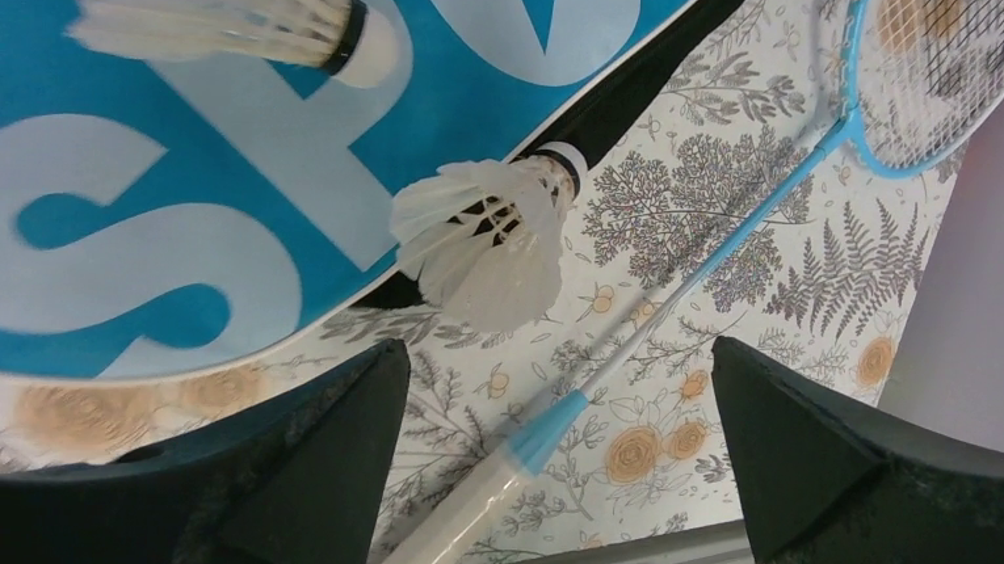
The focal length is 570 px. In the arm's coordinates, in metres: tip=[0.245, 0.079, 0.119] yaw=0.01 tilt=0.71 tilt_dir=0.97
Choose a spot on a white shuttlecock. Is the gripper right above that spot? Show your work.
White shuttlecock: pixel (175, 11)
Spot straight below the gripper: (488, 288)
Offset right in the image ≈ -0.078 m
Offset up in the image ≈ 0.086 m
Image right, in the arm's axes = (cos(yaw), sin(yaw)) = (cos(0.01), sin(0.01)) = (1.000, 0.010)
Image up, in the arm's axes = (-sin(yaw), cos(yaw)) = (-0.010, 1.000)
Move = offset right × image right + offset up × image up = -0.078 × (1.000, 0.010) + 0.086 × (-0.010, 1.000) = (-0.079, 0.085) m
Goal = tip + move = (0.245, 0.079) + (-0.079, 0.085) = (0.166, 0.164) m
Distance to move = √((-0.079)² + 0.085²) = 0.116 m
Lined up (within 0.02 m)? 0.116 ≥ 0.02, so no
